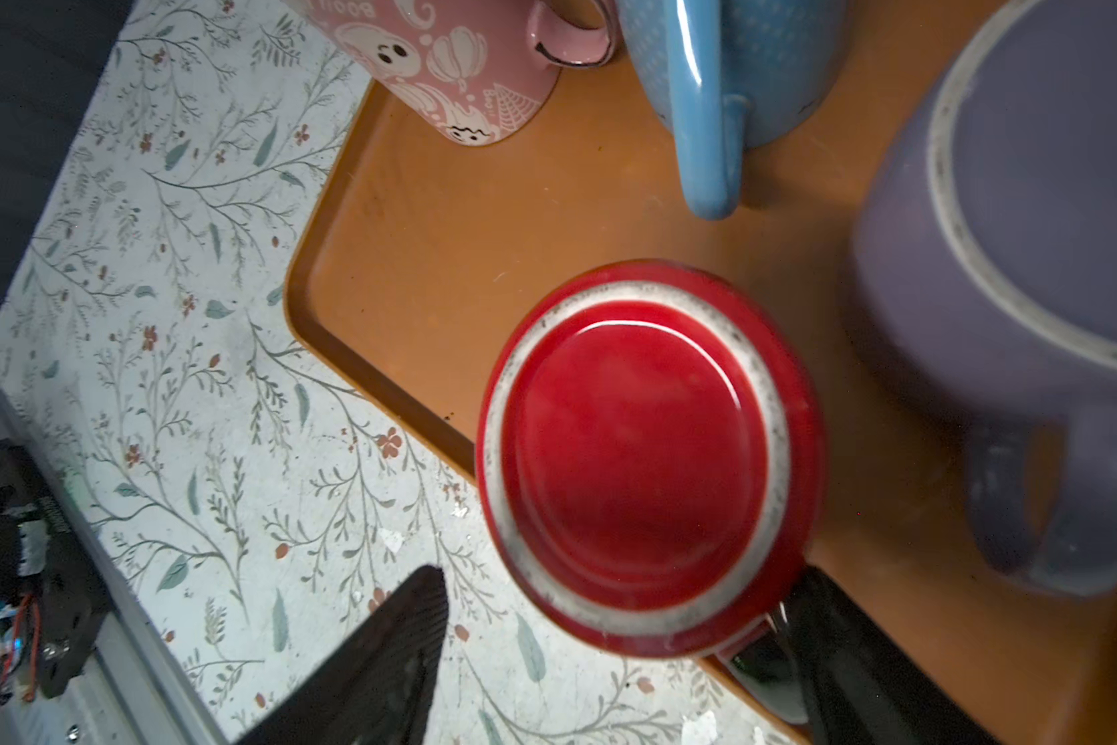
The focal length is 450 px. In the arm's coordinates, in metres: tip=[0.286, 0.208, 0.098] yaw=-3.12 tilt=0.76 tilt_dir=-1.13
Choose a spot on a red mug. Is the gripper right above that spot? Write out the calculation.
Red mug: pixel (639, 456)
Where the gripper would land: (613, 590)
Error right in the picture: about 0.007 m
Error up in the picture: about 0.026 m
Picture right, in the arm's axes = (cos(yaw), sin(yaw)) = (cos(-3.12), sin(-3.12)) = (-1.000, -0.022)
Picture up, in the arm's axes = (-sin(yaw), cos(yaw)) = (0.022, -1.000)
Move = error right * picture right + error up * picture up = 0.007 * (-1.000, -0.022) + 0.026 * (0.022, -1.000) = (-0.006, -0.026) m
New position = tip + move = (0.286, 0.208) + (-0.006, -0.026) = (0.280, 0.182) m
Length of the move = sqrt((-0.006)^2 + (-0.026)^2) = 0.027 m
Lined up (within 0.02 m)? 0.027 >= 0.02, so no
